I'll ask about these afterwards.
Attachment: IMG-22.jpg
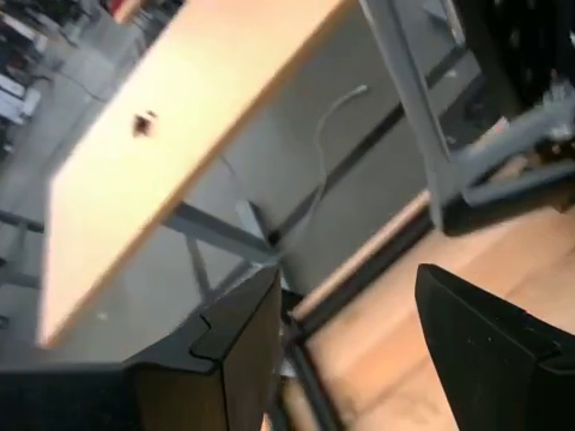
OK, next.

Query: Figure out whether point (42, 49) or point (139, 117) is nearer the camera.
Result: point (139, 117)
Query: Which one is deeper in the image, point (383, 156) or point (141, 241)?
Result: point (383, 156)
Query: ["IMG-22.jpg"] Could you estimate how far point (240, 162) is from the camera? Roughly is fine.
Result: 218 centimeters
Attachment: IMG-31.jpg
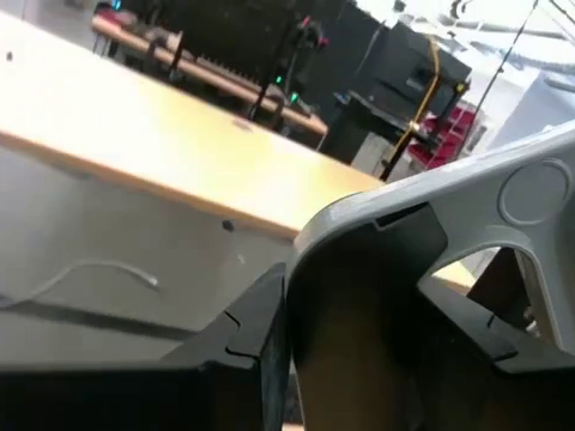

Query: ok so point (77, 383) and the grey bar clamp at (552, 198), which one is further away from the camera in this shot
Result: the grey bar clamp at (552, 198)
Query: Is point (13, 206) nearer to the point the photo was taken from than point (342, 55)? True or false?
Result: true
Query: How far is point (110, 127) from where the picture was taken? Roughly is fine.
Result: 78 centimeters
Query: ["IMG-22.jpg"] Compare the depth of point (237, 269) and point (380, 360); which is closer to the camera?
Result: point (380, 360)
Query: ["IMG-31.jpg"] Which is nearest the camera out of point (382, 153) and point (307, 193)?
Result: point (307, 193)
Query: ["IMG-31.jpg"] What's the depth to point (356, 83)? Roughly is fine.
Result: 225 centimeters
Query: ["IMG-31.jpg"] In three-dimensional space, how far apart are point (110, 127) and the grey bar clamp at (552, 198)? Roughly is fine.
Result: 82 centimeters
